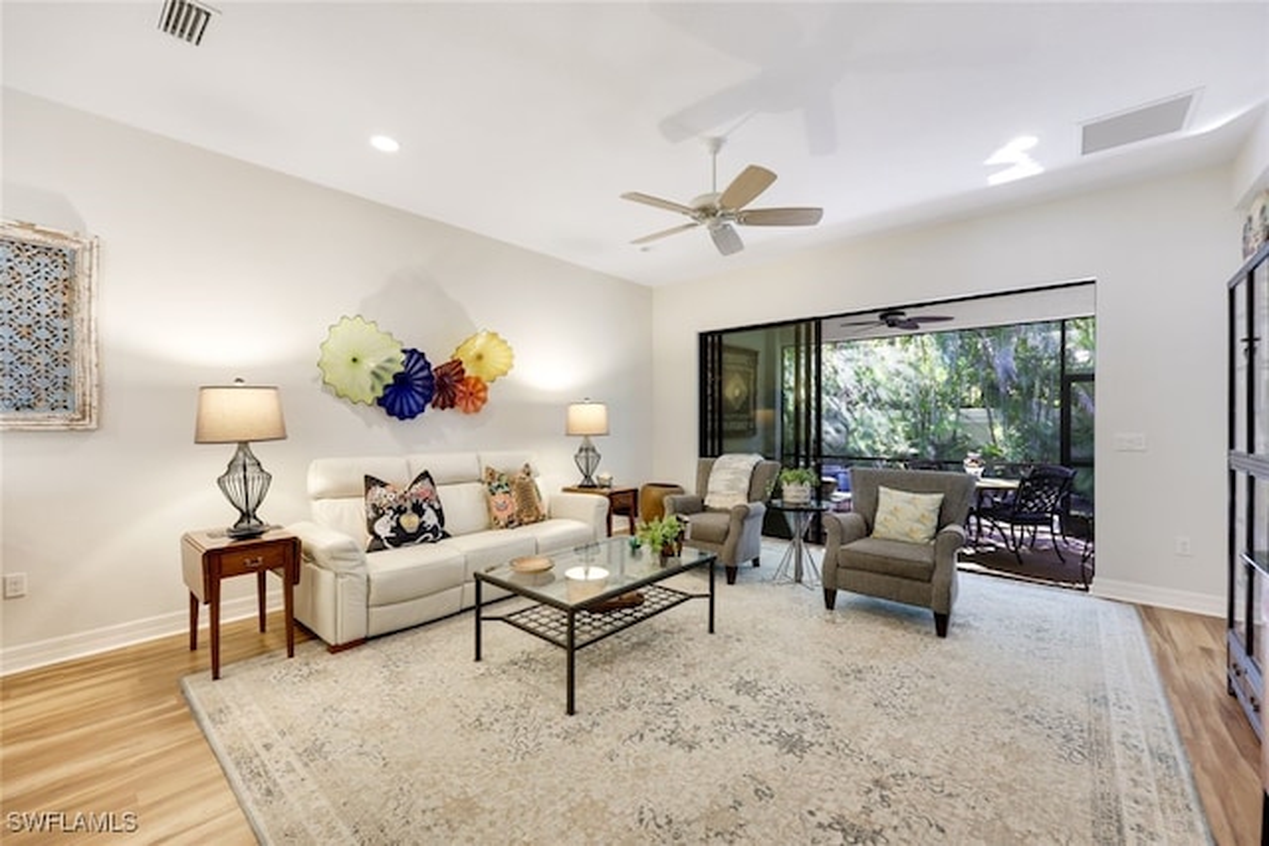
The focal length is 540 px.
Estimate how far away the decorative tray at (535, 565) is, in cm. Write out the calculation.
Endpoints: (512, 567), (553, 562)
True span ~ 21.1 cm
Span in the image = sqrt((553 - 512)**2 + (567 - 562)**2) = 41 px
Distance from the camera = focal length * true span / span in the image = 540 * 21.1 / 41 = 277.9 cm
